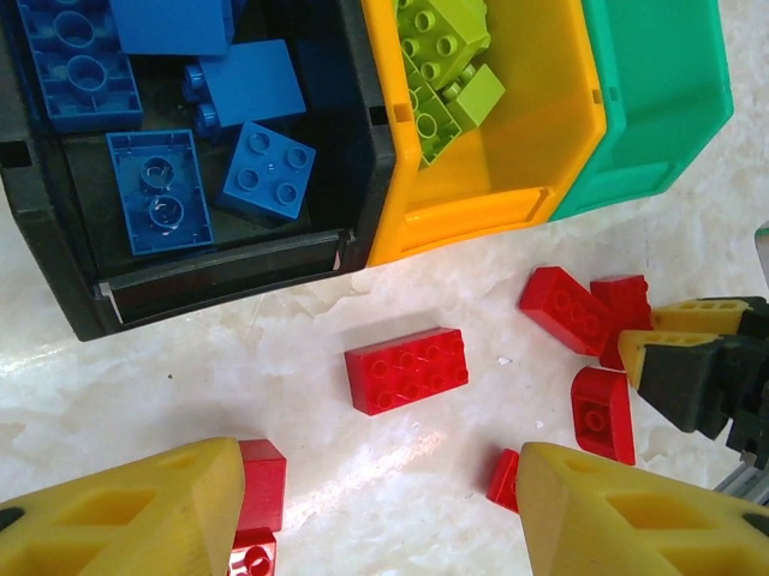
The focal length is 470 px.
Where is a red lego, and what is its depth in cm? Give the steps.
Location: (406, 370)
Edges: (349, 386), (464, 356)
Size in the image = √((464 − 349)² + (386 − 356)²) = 119 px
Physical size ≈ 6.6 cm
Depth = focal length × physical size ÷ size in the image = 470 × 6.6 ÷ 119 = 26.1 cm
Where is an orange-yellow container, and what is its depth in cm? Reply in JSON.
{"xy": [529, 204], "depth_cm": 25.9}
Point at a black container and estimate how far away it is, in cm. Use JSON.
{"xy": [216, 282], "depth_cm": 18.9}
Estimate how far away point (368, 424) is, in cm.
25.8
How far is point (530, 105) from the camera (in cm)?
25.4
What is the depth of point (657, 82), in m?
0.309
